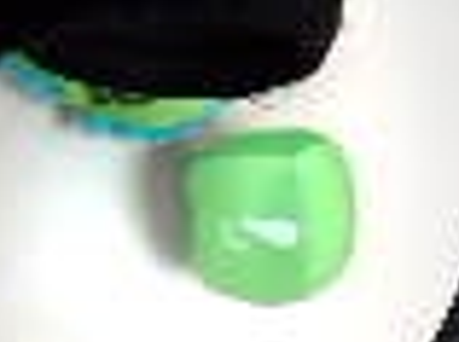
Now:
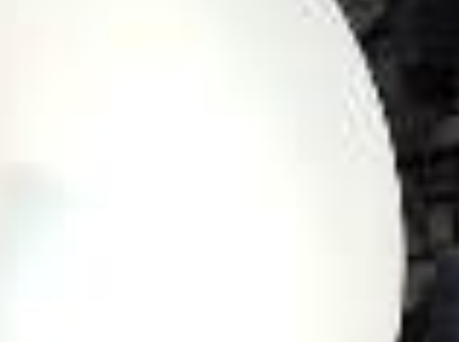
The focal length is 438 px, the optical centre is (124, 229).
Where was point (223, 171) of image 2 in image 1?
[369, 93]
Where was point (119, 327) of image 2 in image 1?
hidden
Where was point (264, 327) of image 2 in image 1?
[369, 244]
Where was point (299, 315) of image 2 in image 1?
[396, 242]
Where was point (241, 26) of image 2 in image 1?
out of view
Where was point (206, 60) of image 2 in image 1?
out of view
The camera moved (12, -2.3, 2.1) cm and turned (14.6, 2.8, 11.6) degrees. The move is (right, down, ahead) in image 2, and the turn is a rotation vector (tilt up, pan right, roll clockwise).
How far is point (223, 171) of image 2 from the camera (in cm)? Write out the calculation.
Match in image 1: (369, 93)
Lens distortion: too large to triangulate
Depth by eye: about 45.5 cm
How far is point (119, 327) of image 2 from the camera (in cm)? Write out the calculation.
Match in image 1: hidden, so can't triangulate
Depth by eye: about 38.5 cm
